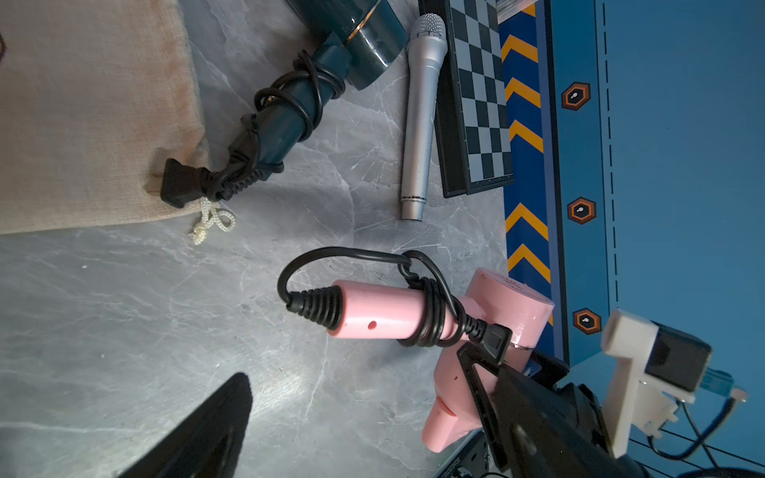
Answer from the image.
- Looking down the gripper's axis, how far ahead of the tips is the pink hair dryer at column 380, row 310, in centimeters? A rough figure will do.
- 6 cm
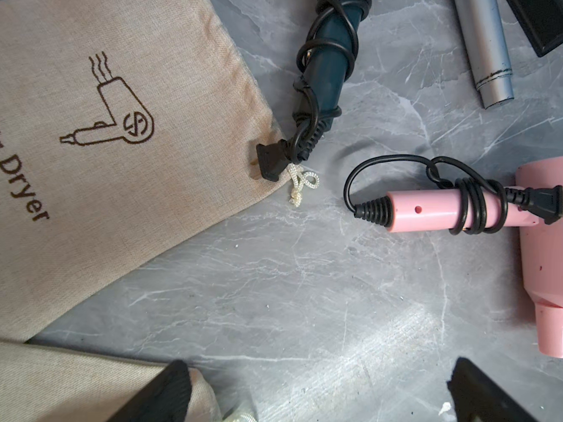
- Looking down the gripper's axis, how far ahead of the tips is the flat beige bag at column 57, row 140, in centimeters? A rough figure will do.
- 14 cm
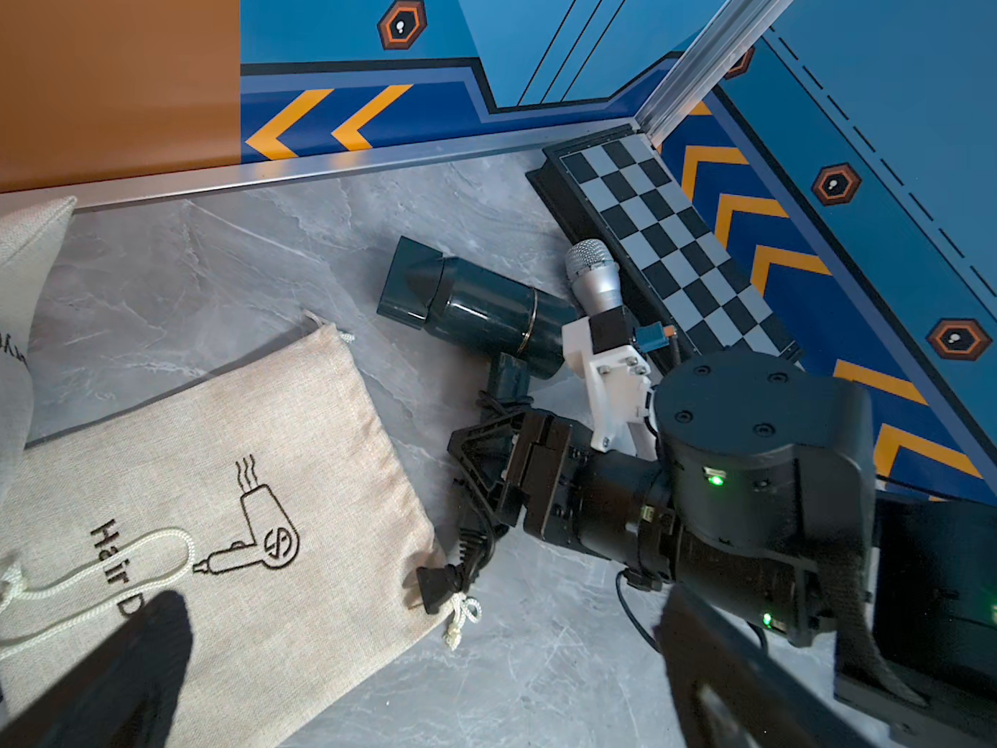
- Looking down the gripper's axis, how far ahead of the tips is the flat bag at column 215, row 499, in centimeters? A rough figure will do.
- 17 cm
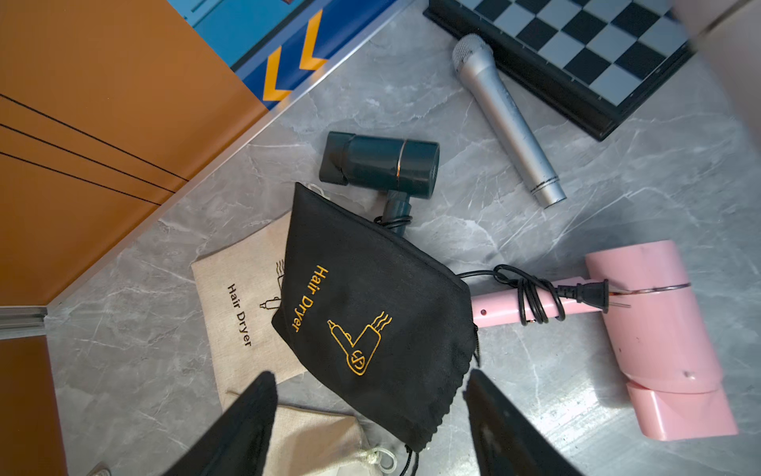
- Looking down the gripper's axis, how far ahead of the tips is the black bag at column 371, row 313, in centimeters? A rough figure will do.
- 16 cm
